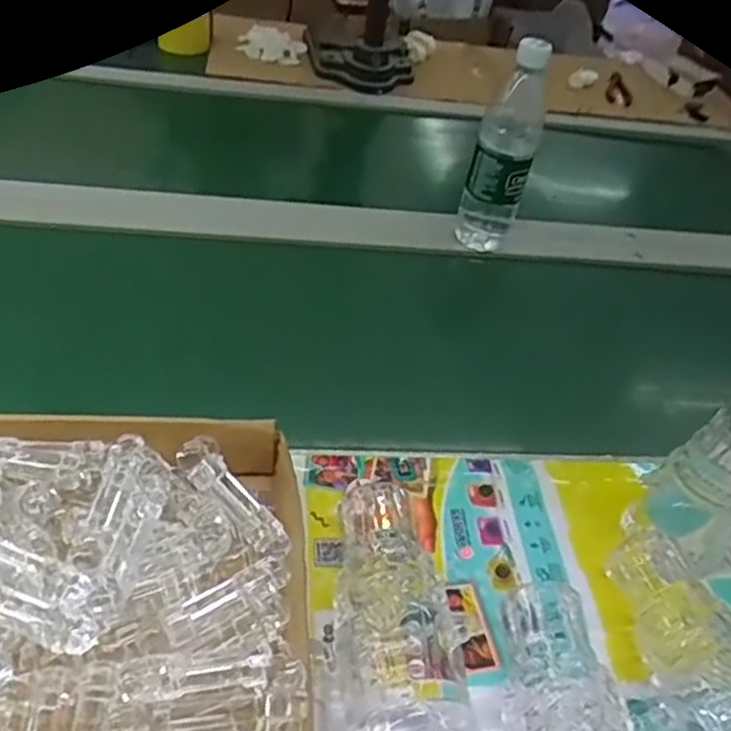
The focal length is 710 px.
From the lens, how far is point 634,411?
1.249m

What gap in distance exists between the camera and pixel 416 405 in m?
1.326

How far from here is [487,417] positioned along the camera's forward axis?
137.7cm

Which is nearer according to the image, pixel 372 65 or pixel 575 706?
pixel 575 706

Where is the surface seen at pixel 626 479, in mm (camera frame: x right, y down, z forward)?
(214, 94, 581)

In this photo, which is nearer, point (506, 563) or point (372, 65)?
point (506, 563)

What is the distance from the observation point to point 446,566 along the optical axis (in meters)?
0.511

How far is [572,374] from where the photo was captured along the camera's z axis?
1.258 m

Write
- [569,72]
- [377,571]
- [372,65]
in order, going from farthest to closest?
1. [569,72]
2. [372,65]
3. [377,571]

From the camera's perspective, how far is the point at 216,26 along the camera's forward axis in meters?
1.229

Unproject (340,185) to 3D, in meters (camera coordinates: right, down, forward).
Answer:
(-0.047, -0.341, 1.347)

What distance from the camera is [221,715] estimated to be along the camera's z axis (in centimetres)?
39.6

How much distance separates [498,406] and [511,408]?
28 mm

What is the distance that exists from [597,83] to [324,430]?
2.608 feet

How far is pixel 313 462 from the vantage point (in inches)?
21.96

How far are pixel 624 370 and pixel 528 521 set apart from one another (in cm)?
73.2

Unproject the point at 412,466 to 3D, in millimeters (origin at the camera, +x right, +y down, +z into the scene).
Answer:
(37, 81, 569)

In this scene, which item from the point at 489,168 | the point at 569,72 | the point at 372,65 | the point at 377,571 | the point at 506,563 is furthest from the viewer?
the point at 569,72

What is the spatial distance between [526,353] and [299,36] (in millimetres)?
680

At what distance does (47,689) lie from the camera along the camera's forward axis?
378 mm

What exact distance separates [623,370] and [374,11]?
27.72 inches

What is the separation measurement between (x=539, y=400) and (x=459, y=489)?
0.798 m

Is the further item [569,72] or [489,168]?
[569,72]
